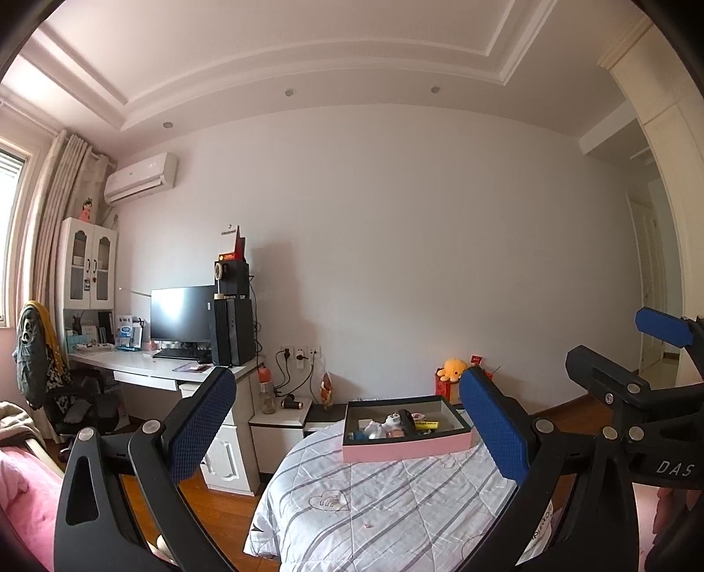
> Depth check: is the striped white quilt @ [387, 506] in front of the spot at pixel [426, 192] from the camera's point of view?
Yes.
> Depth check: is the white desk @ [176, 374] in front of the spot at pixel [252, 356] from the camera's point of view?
Yes.
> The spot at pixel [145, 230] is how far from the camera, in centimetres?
176.0 centimetres.
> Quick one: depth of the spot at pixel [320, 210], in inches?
67.8 inches.
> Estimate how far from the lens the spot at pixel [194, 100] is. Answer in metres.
1.418 metres.
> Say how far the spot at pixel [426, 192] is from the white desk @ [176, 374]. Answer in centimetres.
187.2 centimetres.
